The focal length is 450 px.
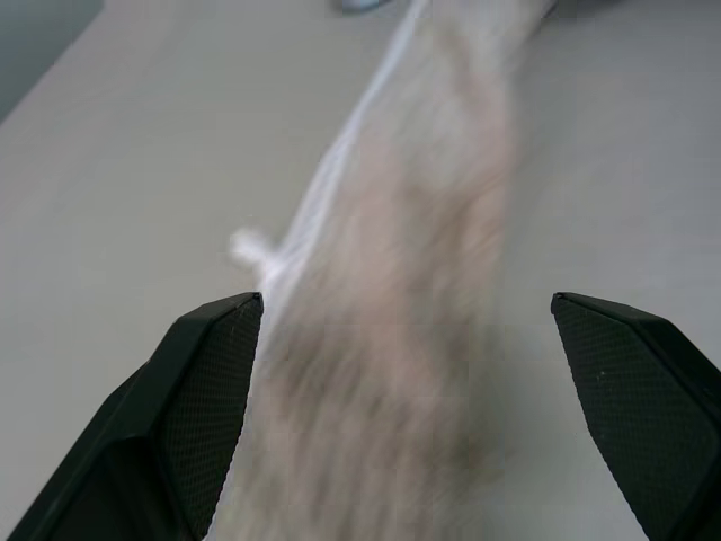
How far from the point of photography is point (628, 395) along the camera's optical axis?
76mm

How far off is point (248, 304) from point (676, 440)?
0.078m

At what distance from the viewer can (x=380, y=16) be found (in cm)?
30.0

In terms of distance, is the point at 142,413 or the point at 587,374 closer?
the point at 142,413

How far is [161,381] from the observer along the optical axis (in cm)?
6.4

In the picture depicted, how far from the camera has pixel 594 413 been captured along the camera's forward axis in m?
0.088

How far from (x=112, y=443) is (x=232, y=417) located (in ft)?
0.093

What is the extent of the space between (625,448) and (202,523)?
0.072 metres

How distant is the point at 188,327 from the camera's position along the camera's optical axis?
75 millimetres

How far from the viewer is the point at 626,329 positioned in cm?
7.6

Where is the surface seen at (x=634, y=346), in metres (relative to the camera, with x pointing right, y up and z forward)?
(0.046, -0.013, 0.074)

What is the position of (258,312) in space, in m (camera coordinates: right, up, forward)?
(-0.024, -0.009, 0.102)

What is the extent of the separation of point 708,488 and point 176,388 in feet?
0.244

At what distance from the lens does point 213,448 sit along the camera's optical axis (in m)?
0.073

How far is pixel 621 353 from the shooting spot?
0.256 ft

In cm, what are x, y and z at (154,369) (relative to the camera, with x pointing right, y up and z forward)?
(-3.1, -1.5, 6.6)

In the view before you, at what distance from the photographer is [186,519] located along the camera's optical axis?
0.064 metres

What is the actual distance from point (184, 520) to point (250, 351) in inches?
1.50

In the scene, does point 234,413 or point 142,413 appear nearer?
point 142,413
